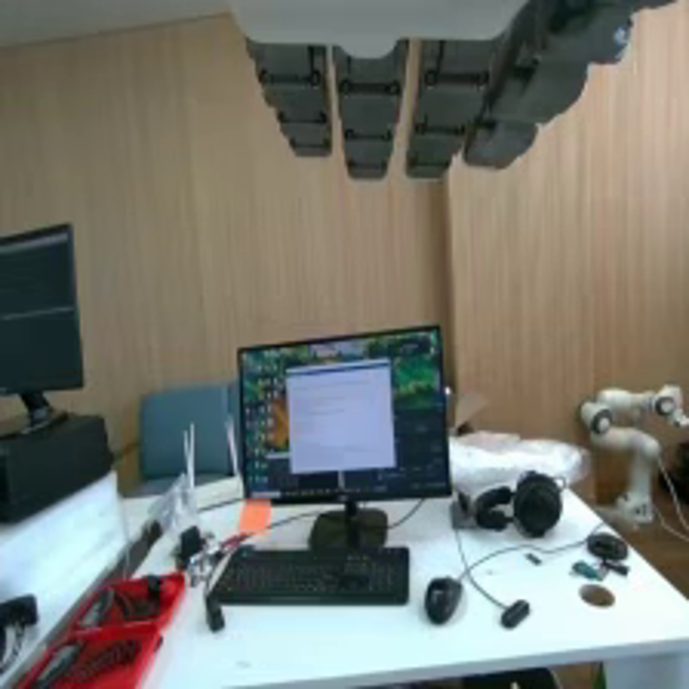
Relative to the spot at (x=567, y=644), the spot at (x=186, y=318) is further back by 1.96m.
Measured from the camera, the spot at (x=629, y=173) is 2.54m away.
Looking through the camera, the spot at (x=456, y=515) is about 1.12m away.
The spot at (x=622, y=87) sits 2.52m from the camera.
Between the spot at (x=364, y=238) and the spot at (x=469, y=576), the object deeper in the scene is the spot at (x=364, y=238).
